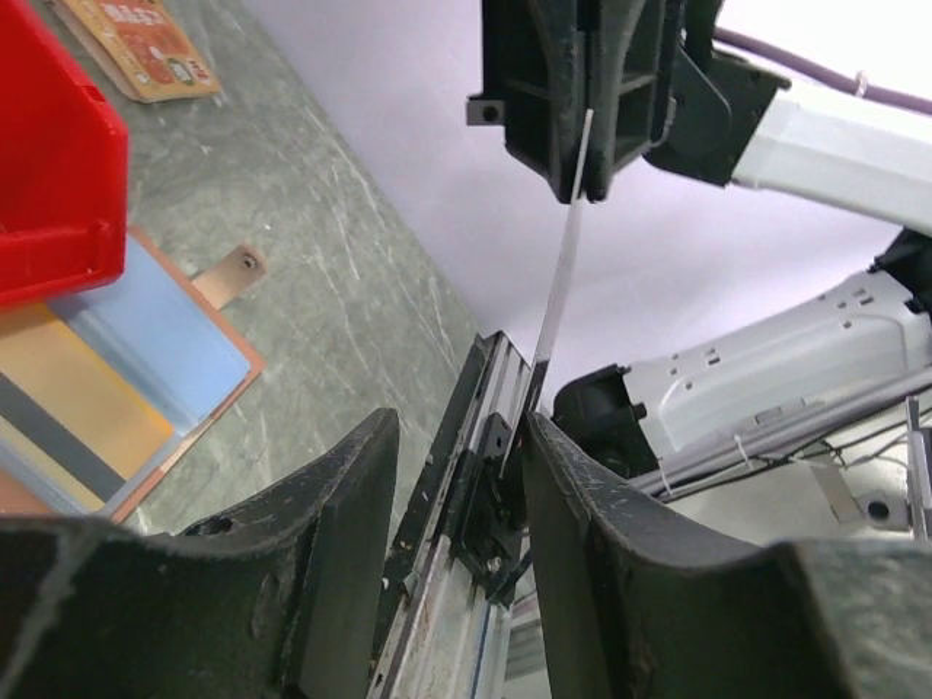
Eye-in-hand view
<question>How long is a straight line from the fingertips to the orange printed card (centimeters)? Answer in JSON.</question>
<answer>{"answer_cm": 39.1}</answer>
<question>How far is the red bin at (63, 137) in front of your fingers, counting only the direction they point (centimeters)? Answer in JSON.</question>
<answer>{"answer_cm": 12.8}</answer>
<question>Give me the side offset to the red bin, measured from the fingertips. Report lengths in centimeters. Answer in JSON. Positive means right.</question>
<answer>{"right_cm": -16.4}</answer>
